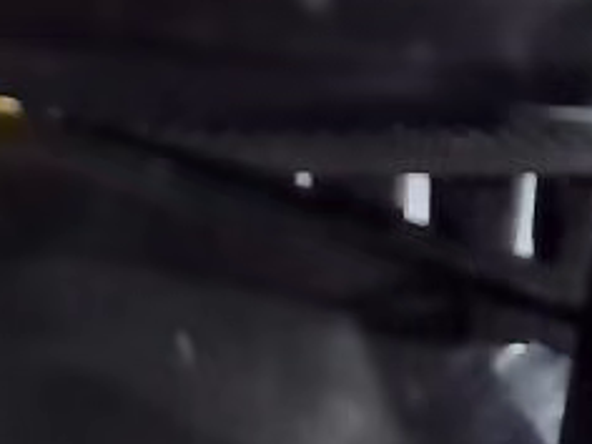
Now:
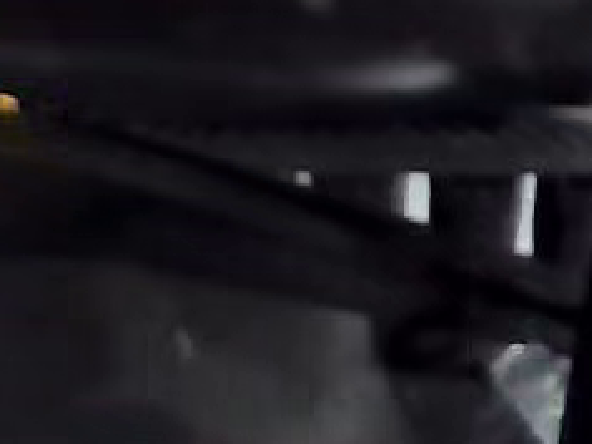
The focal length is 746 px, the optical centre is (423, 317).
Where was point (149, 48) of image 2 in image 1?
on the gripper
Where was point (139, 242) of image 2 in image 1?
moved
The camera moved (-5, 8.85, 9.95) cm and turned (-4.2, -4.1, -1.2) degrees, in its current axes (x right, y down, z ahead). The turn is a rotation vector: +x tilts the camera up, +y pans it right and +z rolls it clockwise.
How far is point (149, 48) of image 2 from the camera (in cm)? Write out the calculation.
Match in image 1: it moves with the camera, so can't triangulate
Depth ≈ 5.1 cm
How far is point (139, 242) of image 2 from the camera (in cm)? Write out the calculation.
Match in image 1: it moved, so can't triangulate
Depth ≈ 9.6 cm
